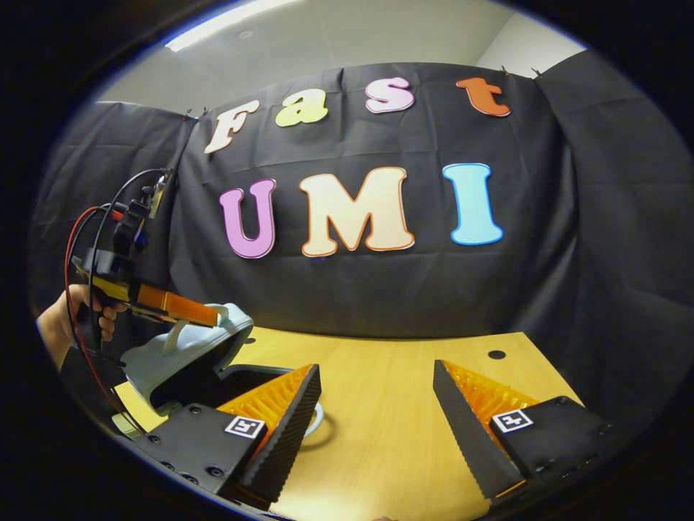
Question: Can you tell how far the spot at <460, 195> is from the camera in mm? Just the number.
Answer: 690

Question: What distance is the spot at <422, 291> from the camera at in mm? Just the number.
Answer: 746

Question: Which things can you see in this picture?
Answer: There are colourful letters, black cloth, a wooden table, a light blue case, a hand holding a device with cables, a pair of gripper jaws and a ceiling light.

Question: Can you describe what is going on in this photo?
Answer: A wide-angle camera looks out over a gripper's two open jaws toward a light wooden table with black cloth hung behind it. On the left, a hand holds another gripper-like device next to a light blue case with its lid raised. Colourful letters are fixed to the cloth in two rows.

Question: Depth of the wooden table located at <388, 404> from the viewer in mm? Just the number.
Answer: 430

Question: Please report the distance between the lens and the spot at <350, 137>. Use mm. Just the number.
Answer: 762

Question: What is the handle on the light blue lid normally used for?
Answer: It is for holding the lid or case so it can be lifted or carried.

